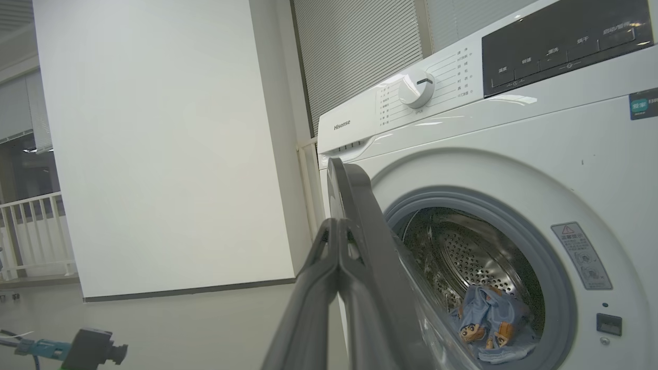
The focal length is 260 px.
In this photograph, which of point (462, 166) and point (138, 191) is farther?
point (138, 191)

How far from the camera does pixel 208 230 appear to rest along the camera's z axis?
1.577m

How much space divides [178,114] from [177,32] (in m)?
0.476

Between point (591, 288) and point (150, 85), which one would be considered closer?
point (591, 288)

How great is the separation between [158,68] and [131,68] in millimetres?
188

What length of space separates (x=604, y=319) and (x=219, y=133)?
5.307ft

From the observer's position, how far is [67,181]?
169.3 cm

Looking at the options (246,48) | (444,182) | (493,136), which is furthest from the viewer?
(246,48)

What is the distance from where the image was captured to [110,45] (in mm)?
1530

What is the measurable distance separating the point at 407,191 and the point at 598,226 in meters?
0.219

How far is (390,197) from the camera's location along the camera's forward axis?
1.436ft

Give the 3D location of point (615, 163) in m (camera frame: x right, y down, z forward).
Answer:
(0.260, -0.019, 0.217)

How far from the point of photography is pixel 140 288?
1.679 meters

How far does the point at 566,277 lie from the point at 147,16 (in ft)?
6.981

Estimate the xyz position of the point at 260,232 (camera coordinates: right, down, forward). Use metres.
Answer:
(-0.400, 0.279, 1.521)

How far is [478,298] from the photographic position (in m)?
0.426

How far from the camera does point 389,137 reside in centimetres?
42.1

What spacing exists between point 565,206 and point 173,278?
1.945 meters

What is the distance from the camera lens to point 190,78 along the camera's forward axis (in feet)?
4.837

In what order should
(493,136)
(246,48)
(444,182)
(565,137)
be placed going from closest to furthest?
(565,137) < (493,136) < (444,182) < (246,48)

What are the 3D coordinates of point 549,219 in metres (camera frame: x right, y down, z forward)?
(0.246, 0.038, 0.275)

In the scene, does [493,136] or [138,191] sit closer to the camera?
[493,136]

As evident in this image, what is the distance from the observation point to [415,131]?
379 millimetres
